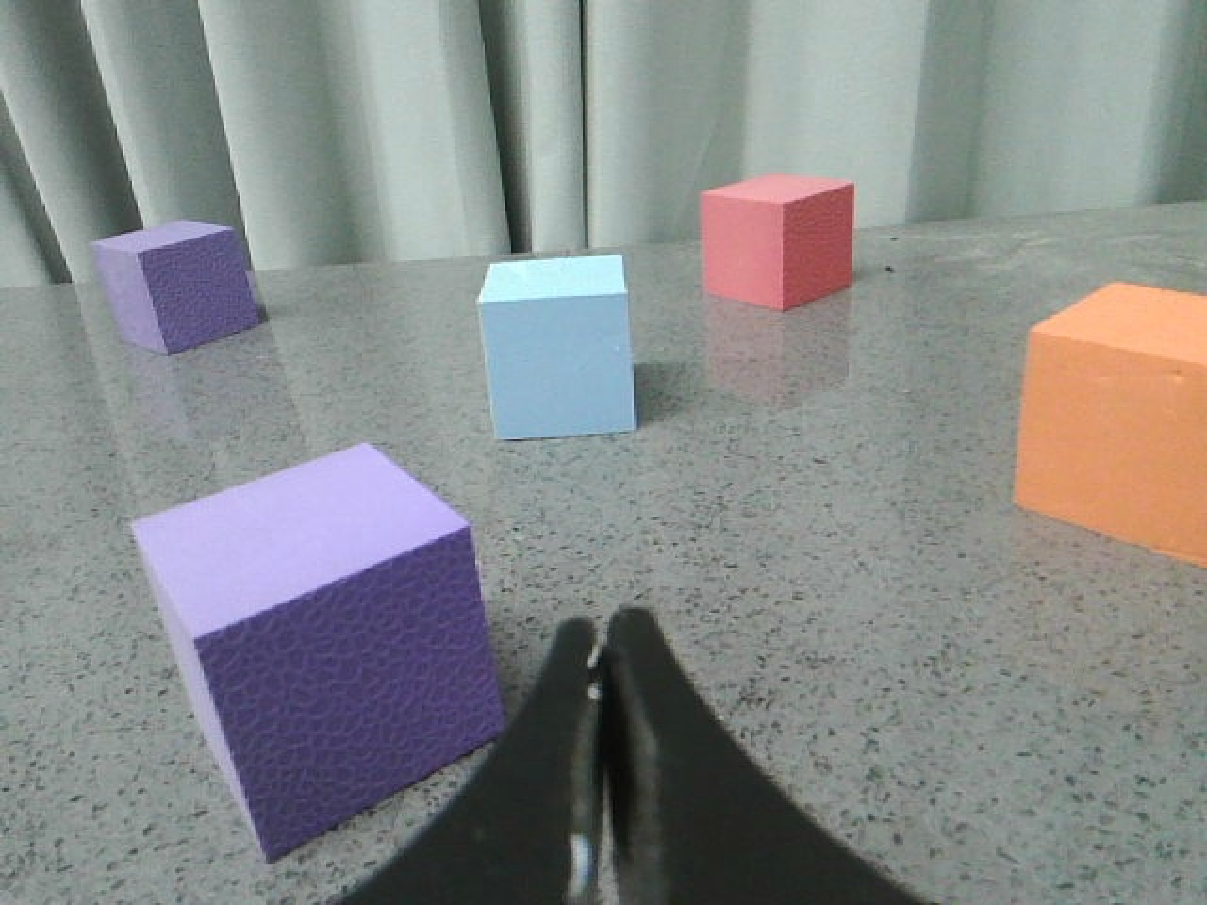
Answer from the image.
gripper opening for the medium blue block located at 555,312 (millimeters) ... 59
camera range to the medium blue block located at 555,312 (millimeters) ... 369
